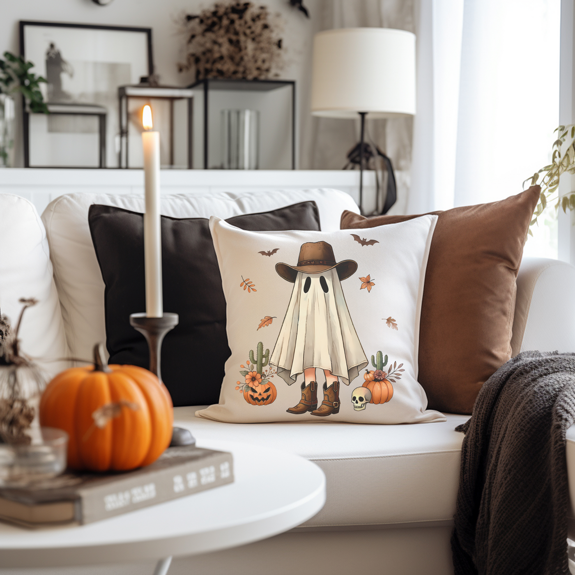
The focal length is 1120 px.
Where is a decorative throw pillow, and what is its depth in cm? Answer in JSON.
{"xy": [322, 324], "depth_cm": 224.6}
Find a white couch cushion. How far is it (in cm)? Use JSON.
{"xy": [83, 254], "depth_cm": 253.2}
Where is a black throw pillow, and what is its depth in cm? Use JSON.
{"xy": [179, 291], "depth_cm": 238.9}
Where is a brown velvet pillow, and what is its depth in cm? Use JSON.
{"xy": [466, 294], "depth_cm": 236.7}
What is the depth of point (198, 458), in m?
1.650
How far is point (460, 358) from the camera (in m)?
2.347
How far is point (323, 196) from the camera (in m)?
2.757
